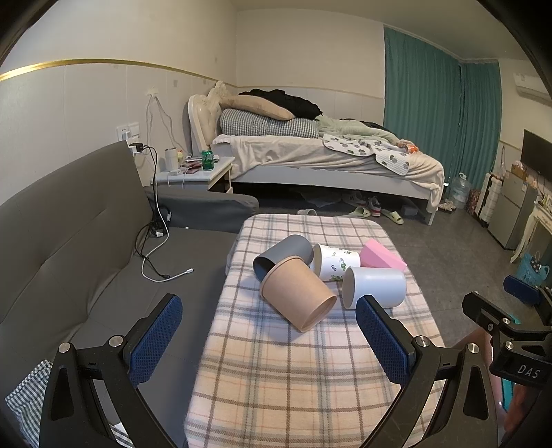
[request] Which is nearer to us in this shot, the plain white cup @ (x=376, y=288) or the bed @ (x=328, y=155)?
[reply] The plain white cup, it seems.
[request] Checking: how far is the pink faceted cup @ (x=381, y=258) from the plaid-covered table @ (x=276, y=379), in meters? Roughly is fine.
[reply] Estimated: 0.28 meters.
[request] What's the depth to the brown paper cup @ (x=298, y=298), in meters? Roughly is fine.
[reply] Estimated at 0.27 meters.
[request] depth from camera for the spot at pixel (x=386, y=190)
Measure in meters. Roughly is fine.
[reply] Maybe 1.46 meters.
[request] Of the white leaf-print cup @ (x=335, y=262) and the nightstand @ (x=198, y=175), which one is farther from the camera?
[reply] The nightstand is further away.
